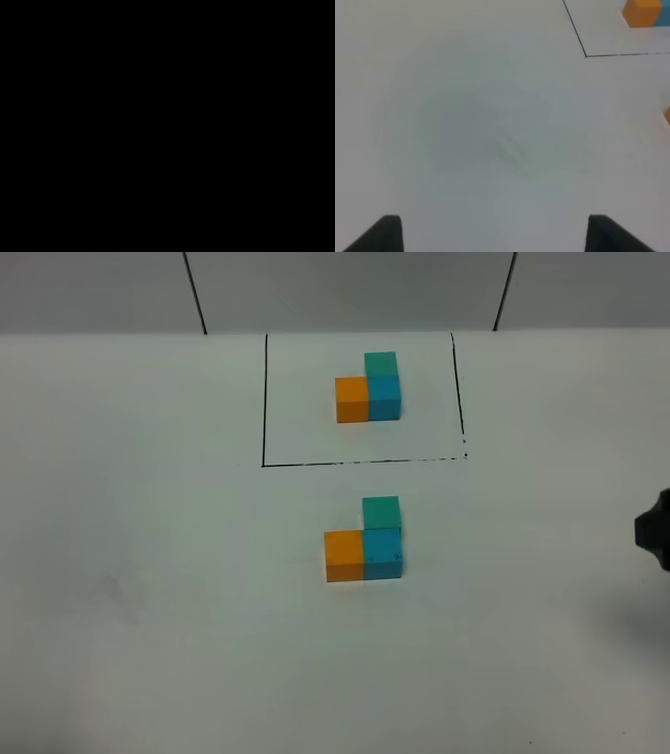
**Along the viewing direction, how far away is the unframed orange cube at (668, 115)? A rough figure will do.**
~43 cm

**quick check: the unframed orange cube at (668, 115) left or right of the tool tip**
right

